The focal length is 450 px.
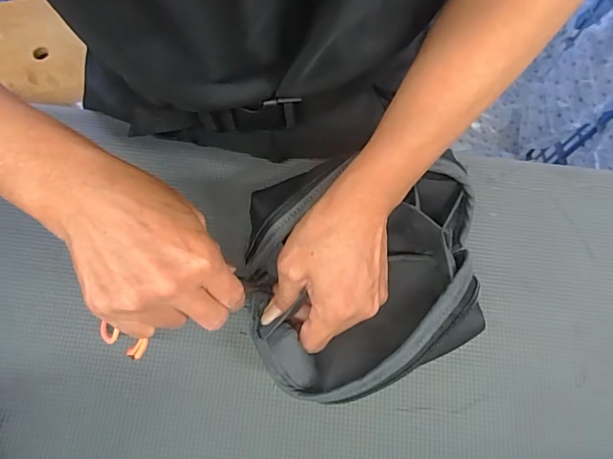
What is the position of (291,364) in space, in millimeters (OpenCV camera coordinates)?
(-10, 86, 286)

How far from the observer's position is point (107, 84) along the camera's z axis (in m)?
0.394

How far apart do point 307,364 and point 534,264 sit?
218 mm

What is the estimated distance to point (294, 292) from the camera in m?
0.292

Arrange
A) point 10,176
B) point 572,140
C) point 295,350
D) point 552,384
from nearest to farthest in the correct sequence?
point 10,176 → point 295,350 → point 552,384 → point 572,140

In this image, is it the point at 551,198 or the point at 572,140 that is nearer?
the point at 551,198

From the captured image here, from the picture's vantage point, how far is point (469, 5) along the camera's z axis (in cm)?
25.2

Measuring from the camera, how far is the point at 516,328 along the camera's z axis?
1.208 ft

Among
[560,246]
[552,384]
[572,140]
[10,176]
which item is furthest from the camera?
[572,140]

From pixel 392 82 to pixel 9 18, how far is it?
0.686m

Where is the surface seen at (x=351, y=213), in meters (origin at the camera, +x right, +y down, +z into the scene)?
(0.027, -0.010, 0.274)

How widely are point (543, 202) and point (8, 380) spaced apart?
454 millimetres

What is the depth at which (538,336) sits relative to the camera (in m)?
0.362

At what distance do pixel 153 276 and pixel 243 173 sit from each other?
0.179m

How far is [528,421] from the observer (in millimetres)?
348

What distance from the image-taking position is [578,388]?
13.58 inches

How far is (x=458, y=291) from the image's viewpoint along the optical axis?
0.953 ft

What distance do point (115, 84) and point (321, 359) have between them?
289mm

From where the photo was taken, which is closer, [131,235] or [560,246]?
[131,235]

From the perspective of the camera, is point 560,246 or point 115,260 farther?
point 560,246

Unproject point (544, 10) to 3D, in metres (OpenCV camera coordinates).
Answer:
(0.122, -0.113, 0.237)

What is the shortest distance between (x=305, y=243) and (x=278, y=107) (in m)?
0.104

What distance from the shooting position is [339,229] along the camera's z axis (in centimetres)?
27.2
